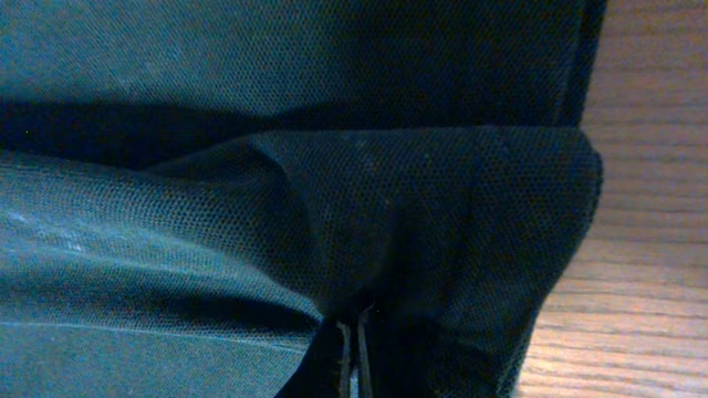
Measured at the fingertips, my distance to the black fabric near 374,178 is 0.045 m.
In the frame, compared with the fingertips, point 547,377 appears lower.
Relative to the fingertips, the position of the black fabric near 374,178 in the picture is higher.
